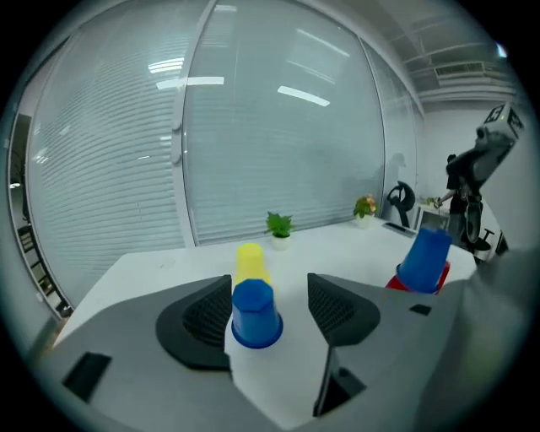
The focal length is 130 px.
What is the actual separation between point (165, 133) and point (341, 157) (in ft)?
2.160

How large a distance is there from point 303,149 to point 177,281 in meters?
0.543

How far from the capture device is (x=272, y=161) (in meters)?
0.405

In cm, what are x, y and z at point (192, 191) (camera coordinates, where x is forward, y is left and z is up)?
(34.1, 23.1, 6.5)

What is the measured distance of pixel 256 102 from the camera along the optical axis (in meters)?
0.335

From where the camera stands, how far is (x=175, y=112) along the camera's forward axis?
257mm

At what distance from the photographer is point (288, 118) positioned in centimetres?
38.3

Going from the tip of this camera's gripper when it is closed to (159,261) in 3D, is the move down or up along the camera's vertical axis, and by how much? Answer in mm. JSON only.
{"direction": "down", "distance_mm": 79}

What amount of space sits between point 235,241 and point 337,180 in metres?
0.492

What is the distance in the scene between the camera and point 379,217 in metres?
0.722

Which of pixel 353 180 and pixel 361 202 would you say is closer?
pixel 361 202

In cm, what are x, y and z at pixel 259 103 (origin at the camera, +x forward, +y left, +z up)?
(33.9, 3.6, 36.2)

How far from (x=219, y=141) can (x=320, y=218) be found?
0.483 metres

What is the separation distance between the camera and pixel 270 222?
1.177 feet

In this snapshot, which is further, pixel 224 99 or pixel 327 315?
pixel 224 99

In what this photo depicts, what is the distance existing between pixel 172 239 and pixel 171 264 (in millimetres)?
99

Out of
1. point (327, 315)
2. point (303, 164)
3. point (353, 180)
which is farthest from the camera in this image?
point (353, 180)

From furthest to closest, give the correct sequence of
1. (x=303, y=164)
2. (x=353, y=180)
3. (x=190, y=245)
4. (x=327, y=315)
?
(x=353, y=180), (x=303, y=164), (x=190, y=245), (x=327, y=315)

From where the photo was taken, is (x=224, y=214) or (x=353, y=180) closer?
(x=224, y=214)

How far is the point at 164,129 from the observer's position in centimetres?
26.0

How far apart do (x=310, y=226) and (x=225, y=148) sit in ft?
1.417

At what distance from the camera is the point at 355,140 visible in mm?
509

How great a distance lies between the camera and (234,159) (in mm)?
362

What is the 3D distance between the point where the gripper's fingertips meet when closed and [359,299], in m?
0.074

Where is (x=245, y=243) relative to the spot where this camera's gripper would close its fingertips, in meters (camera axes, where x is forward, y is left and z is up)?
(0.293, 0.088, -0.043)

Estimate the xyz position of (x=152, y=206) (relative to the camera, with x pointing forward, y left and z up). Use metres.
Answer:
(0.298, 0.352, 0.022)

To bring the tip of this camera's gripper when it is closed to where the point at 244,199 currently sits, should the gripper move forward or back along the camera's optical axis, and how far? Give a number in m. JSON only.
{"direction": "forward", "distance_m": 0.294}
